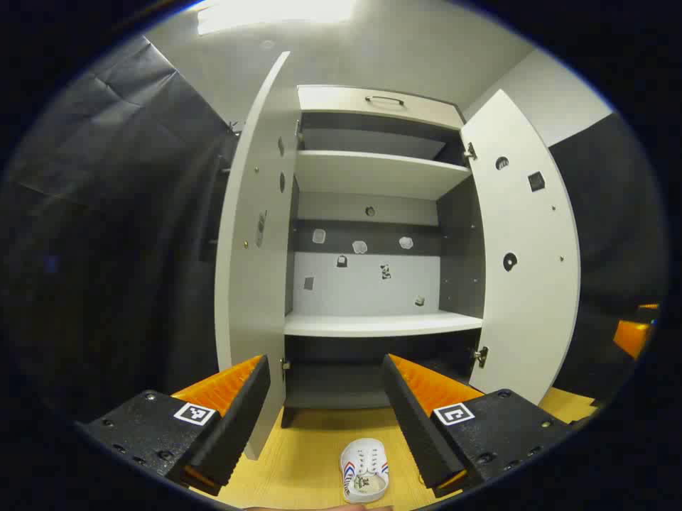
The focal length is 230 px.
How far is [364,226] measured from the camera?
712 mm

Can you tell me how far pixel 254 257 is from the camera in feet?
0.787

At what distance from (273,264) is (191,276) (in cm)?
60.2

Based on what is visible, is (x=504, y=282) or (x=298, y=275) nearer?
(x=504, y=282)

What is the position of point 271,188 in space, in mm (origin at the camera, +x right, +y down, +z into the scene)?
(-96, -107, 292)

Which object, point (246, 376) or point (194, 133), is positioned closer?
point (246, 376)

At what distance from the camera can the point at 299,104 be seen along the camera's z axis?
0.454 m

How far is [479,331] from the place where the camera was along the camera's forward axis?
0.437 meters

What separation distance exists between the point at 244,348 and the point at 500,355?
0.468m

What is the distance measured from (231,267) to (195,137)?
2.765 ft

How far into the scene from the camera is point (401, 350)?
638 mm

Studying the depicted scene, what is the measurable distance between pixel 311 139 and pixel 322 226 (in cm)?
33.8

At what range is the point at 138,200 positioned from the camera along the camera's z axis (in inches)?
16.82

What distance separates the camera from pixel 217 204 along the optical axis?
0.854 m

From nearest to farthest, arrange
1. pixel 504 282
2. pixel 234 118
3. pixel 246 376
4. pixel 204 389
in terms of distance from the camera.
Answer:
pixel 204 389 < pixel 246 376 < pixel 504 282 < pixel 234 118

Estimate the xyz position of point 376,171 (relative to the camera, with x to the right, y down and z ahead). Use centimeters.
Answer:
(10.0, -25.8, 57.2)

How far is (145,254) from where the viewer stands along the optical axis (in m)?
0.485
